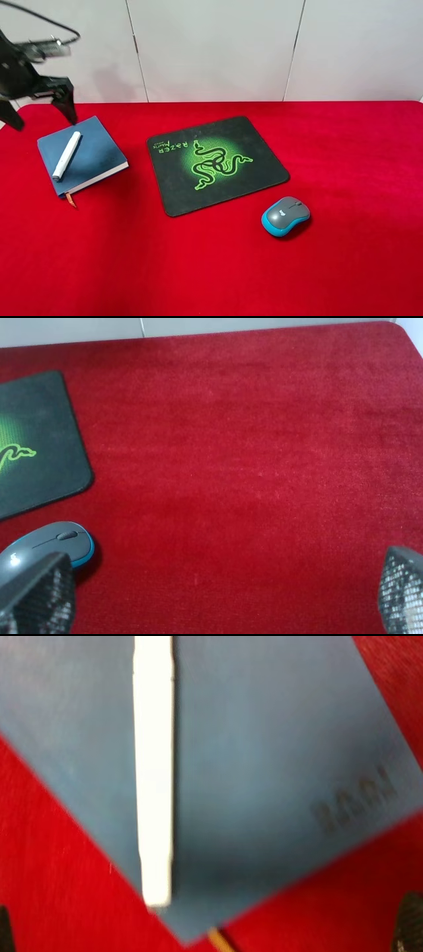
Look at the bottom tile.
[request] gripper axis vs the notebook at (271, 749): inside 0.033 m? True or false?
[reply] False.
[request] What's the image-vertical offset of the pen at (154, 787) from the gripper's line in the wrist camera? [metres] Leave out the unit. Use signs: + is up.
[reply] 0.005
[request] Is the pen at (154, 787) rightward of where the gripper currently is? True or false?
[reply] False.
